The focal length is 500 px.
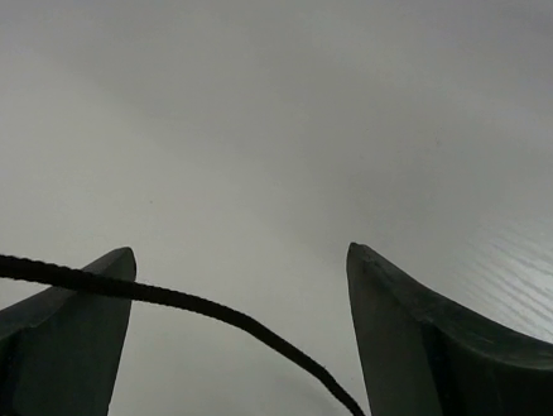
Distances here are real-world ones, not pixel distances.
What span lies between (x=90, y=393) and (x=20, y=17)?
1.488 feet

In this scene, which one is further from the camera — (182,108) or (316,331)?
(182,108)

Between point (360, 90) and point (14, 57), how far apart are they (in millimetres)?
320

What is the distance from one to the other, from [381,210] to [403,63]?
0.097 m

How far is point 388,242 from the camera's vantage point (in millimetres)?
286

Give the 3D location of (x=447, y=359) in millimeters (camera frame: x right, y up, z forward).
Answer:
(25, -22, 75)

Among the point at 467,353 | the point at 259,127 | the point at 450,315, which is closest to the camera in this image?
the point at 467,353

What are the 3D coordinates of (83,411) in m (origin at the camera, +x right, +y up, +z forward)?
(-0.041, -0.043, 0.105)

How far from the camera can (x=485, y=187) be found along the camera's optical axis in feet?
0.913

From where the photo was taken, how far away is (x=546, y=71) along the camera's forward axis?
0.940 feet

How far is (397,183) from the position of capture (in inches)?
11.59

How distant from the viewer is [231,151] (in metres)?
0.336

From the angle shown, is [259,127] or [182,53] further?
[182,53]

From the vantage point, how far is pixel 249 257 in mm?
309

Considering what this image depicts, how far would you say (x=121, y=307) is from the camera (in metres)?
0.134

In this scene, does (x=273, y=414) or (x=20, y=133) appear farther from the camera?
(x=20, y=133)

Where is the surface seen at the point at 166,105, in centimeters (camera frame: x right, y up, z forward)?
(-8.2, 7.6, 36.5)

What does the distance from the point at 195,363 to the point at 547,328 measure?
0.192m

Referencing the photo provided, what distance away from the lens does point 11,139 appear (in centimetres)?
40.6

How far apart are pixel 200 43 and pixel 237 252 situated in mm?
167

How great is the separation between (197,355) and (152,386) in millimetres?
35

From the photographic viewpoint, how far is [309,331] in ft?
0.935

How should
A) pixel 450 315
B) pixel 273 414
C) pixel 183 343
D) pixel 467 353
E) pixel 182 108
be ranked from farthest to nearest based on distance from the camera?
pixel 182 108
pixel 183 343
pixel 273 414
pixel 450 315
pixel 467 353
